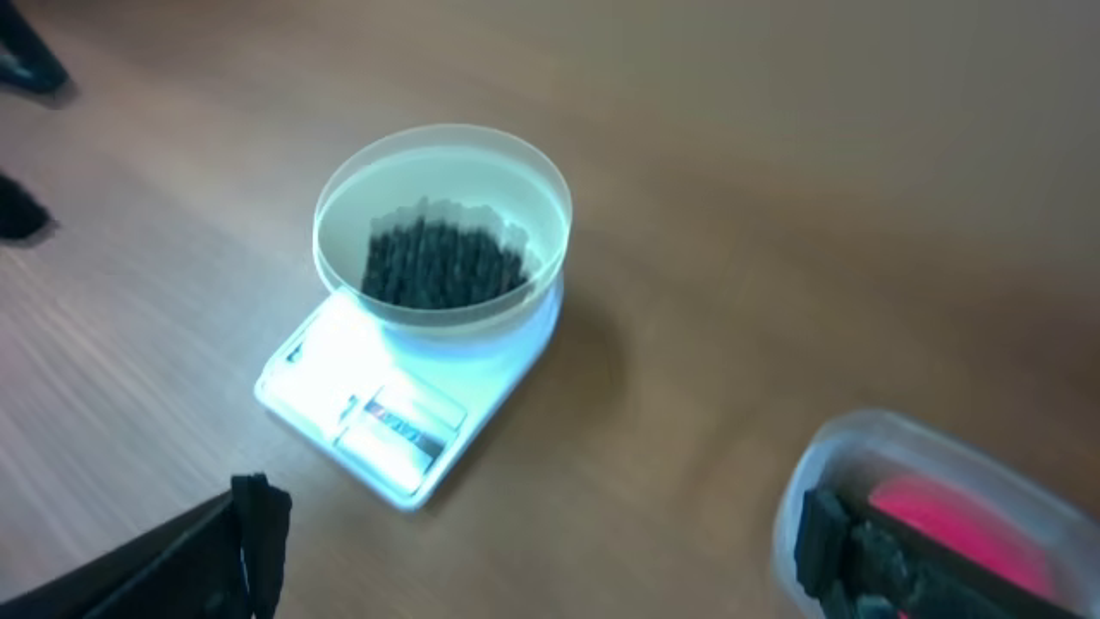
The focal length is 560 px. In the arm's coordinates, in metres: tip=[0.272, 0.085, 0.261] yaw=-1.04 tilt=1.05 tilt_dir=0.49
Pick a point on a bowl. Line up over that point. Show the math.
Bowl: pixel (459, 174)
Going straight down, the gripper lands: below the image
Gap right in the image ~ -0.056 m
Gap up in the image ~ 0.308 m
Image right, in the arm's axes = (cos(yaw), sin(yaw)) = (cos(-1.04), sin(-1.04)) = (0.506, -0.862)
Image up, in the arm's axes = (-sin(yaw), cos(yaw)) = (0.862, 0.506)
Move = gap right * image right + gap up * image up = -0.056 * (0.506, -0.862) + 0.308 * (0.862, 0.506) = (0.237, 0.204) m
Target = tip + move = (0.272, 0.085) + (0.237, 0.204) = (0.509, 0.289) m
Distance to move = sqrt(0.237**2 + 0.204**2) = 0.313 m
Lined up already (within 0.02 m)? 0.313 >= 0.02, so no
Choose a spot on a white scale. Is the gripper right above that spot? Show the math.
White scale: pixel (387, 394)
Going straight down, the gripper lands: below the image
Gap right in the image ~ -0.092 m
Gap up in the image ~ 0.145 m
Image right, in the arm's axes = (cos(yaw), sin(yaw)) = (cos(-1.04), sin(-1.04)) = (0.506, -0.862)
Image up, in the arm's axes = (-sin(yaw), cos(yaw)) = (0.862, 0.506)
Move = gap right * image right + gap up * image up = -0.092 * (0.506, -0.862) + 0.145 * (0.862, 0.506) = (0.078, 0.153) m
Target = tip + move = (0.272, 0.085) + (0.078, 0.153) = (0.350, 0.238) m
Distance to move = sqrt(0.078**2 + 0.153**2) = 0.172 m
Lined up (within 0.02 m)? 0.172 >= 0.02, so no
